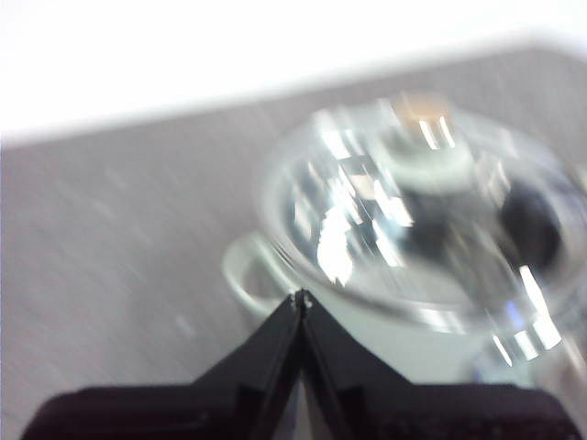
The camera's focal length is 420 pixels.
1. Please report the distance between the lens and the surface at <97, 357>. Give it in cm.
38.0
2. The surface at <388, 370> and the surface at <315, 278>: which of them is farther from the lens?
surface at <315, 278>
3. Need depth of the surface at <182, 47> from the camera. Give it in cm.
73.0
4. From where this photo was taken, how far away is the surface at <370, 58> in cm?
88.7
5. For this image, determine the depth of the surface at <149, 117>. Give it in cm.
77.7
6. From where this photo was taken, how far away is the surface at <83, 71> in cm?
69.5
